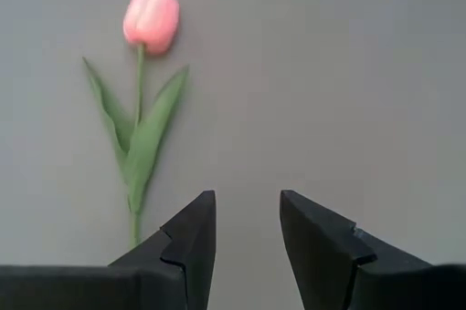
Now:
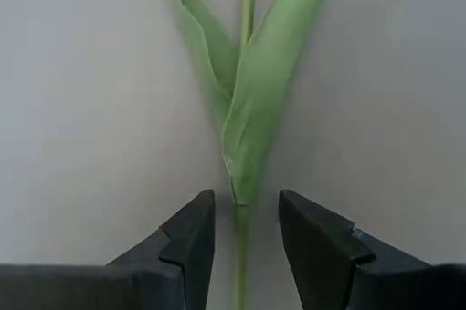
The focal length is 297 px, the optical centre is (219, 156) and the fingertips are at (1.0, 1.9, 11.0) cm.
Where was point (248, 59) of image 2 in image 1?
[136, 137]
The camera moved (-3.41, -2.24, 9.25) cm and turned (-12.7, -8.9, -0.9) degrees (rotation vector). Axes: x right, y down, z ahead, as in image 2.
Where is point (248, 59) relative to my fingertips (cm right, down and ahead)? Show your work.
In image 1: (136, 137)
Lens distortion: small
Without the rotation = (136, 137) rotated by (12.7, 8.9, 0.9) degrees = (183, 69)
Disparity in x = 183 - 248 = -65 px
Pixels from centre = 183 - 219 = -36 px
Depth = (focal length × move right - pixels from centre × move ahead) / disparity = (297 × (-3.41) - (-36) × 9.25) / (-65) = (-1012.77 - (-333)) / (-65) = -679.77 / (-65) = 10.5 cm
Right of the camera = (x - centre x) × depth / focal length = (248 - 219) × 10.5 / 297 = 1.0 cm
Down from the camera = (y - centre y) × depth / focal length = (59 - 156) × 10.5 / 297 = -3.4 cm
From the fingertips = (right, down, depth) - fingertips = (1.0, -3.4, 10.5) - (1.0, 1.9, 11.0) = (0.0, -5.3, -0.5) cm
Is that point where the fingertips would close? no
